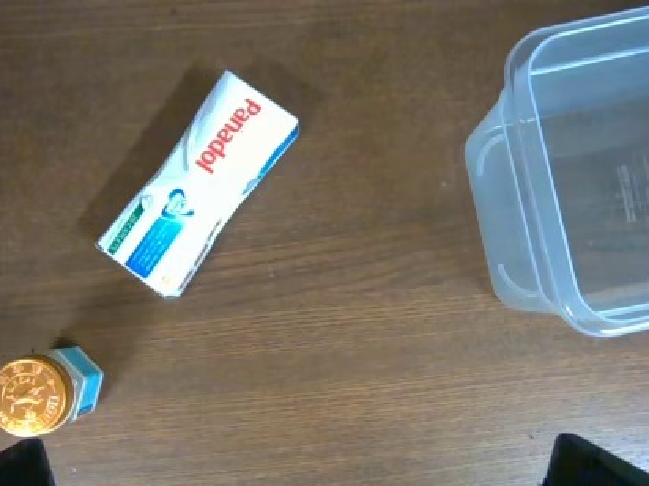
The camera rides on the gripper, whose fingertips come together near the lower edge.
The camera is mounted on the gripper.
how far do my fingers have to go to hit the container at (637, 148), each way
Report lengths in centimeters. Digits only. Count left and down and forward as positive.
(-20.5, -1.0, 24.7)
